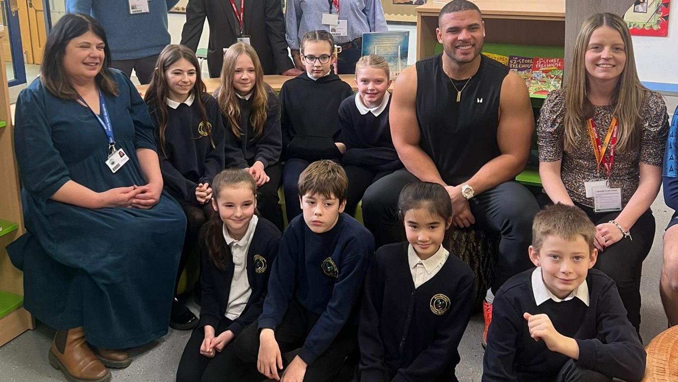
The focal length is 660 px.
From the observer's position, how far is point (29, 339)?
2635 millimetres

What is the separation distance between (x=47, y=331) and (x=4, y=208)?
0.53 meters

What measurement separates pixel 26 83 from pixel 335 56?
4.10 m

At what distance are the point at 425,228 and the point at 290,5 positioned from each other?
8.50 ft

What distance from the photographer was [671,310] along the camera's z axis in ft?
7.36

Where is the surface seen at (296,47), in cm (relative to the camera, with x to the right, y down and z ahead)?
(-27, -92, 427)

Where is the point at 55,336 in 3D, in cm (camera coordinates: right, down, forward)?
(-105, 54, 246)

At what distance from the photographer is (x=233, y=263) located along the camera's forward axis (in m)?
2.41

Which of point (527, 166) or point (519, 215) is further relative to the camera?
point (527, 166)

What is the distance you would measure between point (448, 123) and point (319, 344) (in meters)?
1.05

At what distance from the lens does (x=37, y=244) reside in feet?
8.13

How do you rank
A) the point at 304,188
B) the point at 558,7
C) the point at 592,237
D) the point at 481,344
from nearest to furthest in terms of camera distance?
1. the point at 592,237
2. the point at 304,188
3. the point at 481,344
4. the point at 558,7

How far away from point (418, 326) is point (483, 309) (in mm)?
739

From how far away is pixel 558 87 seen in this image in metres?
2.97

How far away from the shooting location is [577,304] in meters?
1.88

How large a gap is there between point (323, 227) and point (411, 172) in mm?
692

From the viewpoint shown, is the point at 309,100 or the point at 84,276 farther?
the point at 309,100

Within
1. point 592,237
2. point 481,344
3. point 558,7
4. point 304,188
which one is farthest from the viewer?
point 558,7

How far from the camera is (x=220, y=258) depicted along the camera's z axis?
7.89 ft

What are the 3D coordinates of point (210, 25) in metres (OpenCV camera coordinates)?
(-0.81, -1.03, 4.15)

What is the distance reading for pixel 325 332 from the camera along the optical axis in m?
2.16

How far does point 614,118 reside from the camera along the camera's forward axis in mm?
2412

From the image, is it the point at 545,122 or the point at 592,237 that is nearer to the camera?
the point at 592,237
